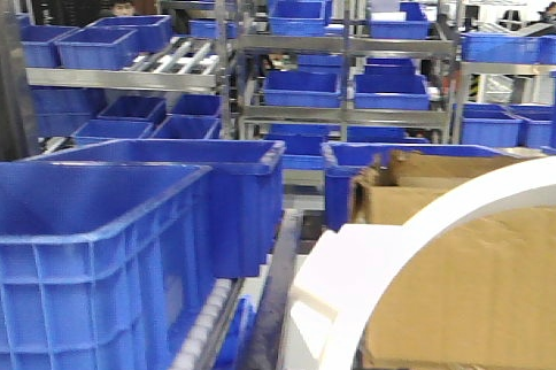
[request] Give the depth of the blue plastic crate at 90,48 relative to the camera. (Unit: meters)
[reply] Somewhere near 2.206m.
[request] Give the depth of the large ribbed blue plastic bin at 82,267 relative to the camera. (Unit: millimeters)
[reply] Its depth is about 362mm.
